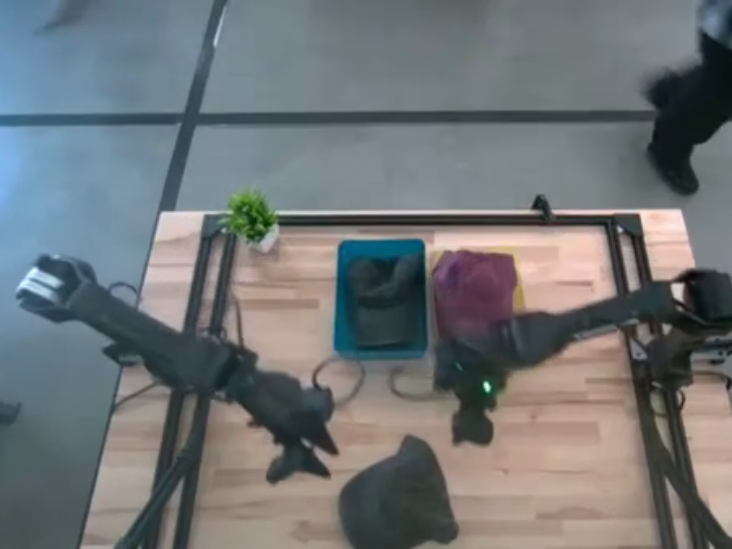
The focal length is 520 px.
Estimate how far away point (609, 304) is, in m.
0.696
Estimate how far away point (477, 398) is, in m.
0.832
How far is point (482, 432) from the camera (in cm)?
78.1
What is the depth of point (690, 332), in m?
0.681
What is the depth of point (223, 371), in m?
0.735
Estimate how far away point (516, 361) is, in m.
0.744
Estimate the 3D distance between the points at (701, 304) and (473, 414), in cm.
35.7
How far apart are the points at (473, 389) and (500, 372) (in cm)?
5.7
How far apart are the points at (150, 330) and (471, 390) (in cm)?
48.5
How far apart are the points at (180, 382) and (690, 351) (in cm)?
86.4
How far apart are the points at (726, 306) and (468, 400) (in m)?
0.393
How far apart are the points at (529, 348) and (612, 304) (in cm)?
12.6
